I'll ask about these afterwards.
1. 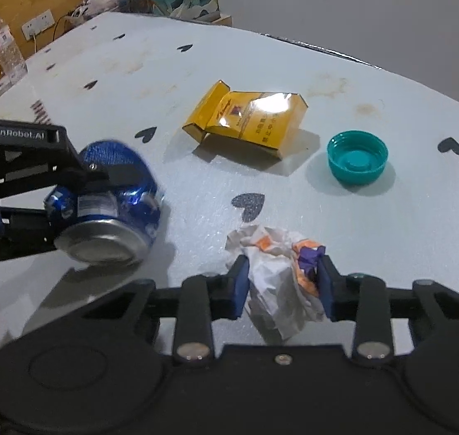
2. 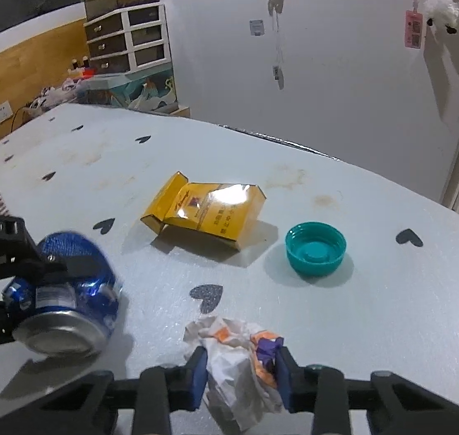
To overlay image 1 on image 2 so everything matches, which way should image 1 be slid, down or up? down
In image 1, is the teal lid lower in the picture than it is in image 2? no
